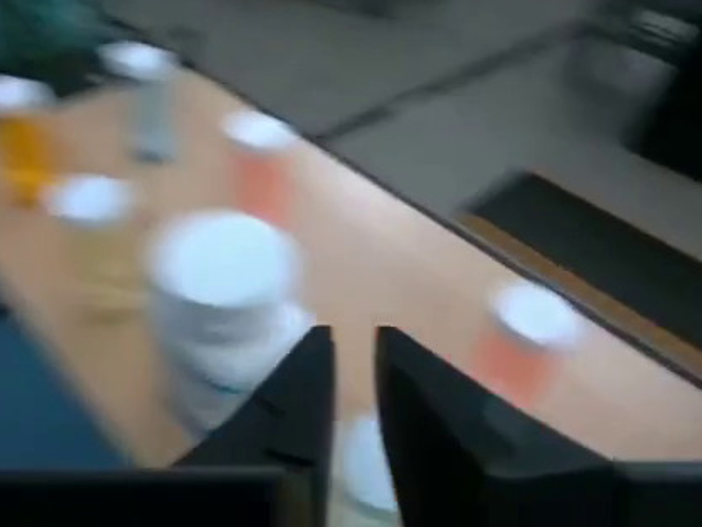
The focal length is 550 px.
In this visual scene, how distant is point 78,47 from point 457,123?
2.31 m

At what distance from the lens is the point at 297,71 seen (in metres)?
2.74

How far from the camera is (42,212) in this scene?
274mm

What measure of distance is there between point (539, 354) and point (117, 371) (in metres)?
0.16

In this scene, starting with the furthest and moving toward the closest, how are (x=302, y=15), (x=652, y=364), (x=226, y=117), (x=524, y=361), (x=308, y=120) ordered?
(x=302, y=15), (x=308, y=120), (x=226, y=117), (x=652, y=364), (x=524, y=361)

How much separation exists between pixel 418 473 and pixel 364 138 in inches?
91.80

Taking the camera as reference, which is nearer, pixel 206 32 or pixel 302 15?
pixel 206 32

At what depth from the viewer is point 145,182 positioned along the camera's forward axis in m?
0.30

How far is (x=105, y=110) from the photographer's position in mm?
350

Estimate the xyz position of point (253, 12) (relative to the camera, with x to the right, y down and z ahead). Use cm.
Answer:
(-58.9, -150.4, 322.6)

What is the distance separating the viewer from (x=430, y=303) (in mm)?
263

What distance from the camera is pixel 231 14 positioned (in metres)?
3.18

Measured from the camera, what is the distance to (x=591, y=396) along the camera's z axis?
23.8 centimetres

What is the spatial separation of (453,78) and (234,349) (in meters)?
2.95

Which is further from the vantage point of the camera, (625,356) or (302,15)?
(302,15)

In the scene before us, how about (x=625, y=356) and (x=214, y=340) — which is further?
(x=625, y=356)

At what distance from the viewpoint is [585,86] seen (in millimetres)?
2958

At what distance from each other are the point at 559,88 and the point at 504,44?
52.0 cm

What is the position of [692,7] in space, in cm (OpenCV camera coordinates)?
(126.5, -95.1, 210.4)

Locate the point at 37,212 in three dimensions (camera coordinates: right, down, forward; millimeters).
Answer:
(-164, -26, 274)

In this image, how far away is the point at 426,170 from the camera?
2.22m

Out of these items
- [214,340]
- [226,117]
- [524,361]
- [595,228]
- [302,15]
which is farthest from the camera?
[302,15]

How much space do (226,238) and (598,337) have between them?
18.9cm
